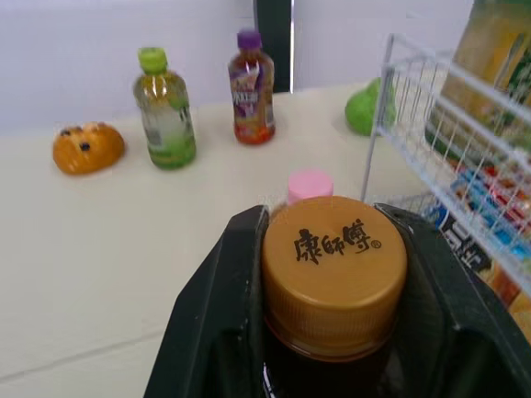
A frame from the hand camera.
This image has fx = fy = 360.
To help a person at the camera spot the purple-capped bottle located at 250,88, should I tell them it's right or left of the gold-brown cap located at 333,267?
Left.
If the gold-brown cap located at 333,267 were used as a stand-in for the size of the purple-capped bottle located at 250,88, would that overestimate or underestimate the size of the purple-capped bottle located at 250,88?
Underestimate.
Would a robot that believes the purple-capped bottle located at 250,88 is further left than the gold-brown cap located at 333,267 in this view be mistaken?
No.
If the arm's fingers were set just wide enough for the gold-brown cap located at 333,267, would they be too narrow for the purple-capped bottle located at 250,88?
Yes.
